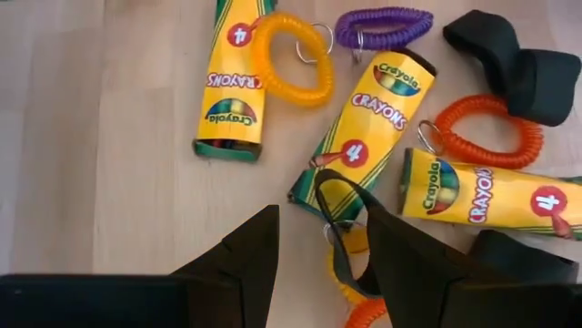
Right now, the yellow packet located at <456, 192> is 3.0 in from the gripper tips.
